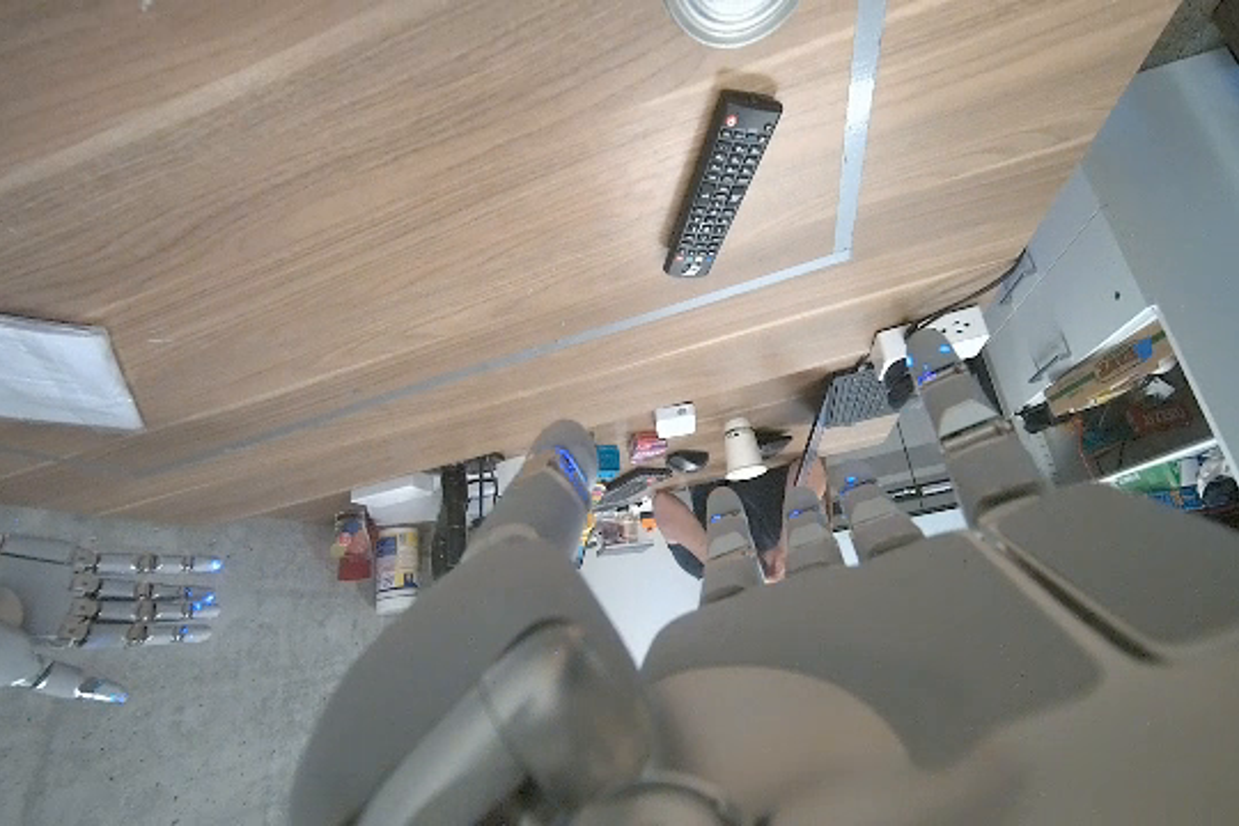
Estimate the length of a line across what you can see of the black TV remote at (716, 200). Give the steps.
True span ≈ 16.2 cm
Opposite edges: (691, 277), (753, 94)
Apparent span = √((753 - 691)² + (277 - 94)²) = 193 px
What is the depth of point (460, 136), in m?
0.354
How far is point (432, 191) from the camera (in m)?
0.393
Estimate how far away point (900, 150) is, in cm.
43.3
